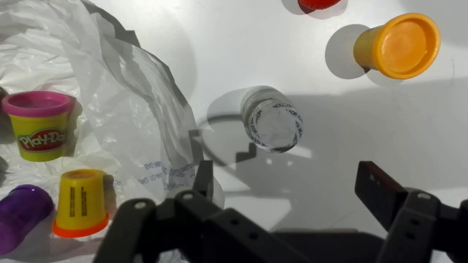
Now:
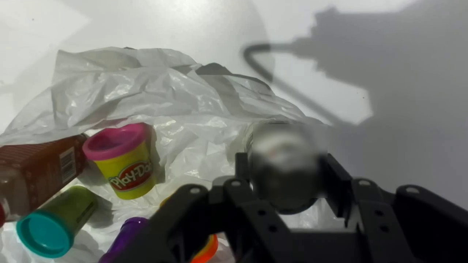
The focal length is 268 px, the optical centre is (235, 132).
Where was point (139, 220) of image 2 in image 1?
[33, 188]
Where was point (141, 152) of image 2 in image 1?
[61, 121]
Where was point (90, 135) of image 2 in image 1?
[9, 92]
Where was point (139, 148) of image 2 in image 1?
[60, 117]
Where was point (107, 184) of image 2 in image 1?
[13, 143]
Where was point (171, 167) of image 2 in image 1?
[82, 143]
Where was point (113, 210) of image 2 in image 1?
[7, 172]
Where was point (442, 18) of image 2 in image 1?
[313, 89]
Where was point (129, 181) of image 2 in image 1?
[39, 143]
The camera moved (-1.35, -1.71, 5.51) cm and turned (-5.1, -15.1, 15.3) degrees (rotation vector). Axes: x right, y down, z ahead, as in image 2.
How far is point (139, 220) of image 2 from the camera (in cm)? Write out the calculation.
Same point in image 1: (33, 188)
Lens distortion: small
With the camera's turn undone = (33, 188) rotated by (5.1, 15.1, -15.3) degrees = (144, 193)
Shift in y = 193 - 220 = -27 px
Pixels from centre = 193 - 132 = 61 px
Depth = (focal length * move down - pixels from centre * move ahead) / shift = (268 * (-1.71) - 61 * 5.51) / (-27) = (-458.28 - 336.11) / (-27) = -794.39 / (-27) = 29.4 cm
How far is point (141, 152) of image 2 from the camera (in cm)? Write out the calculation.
Same point in image 1: (61, 121)
Lens distortion: small
With the camera's turn undone = (61, 121) rotated by (5.1, 15.1, -15.3) degrees = (148, 132)
Shift in y = 132 - 152 = -20 px
Pixels from centre = 132 - 132 = 0 px
Depth = (focal length * move down - pixels from centre * move ahead) / shift = (268 * (-1.71) - 0 * 5.51) / (-20) = (-458.28 - 0) / (-20) = -458.28 / (-20) = 22.9 cm
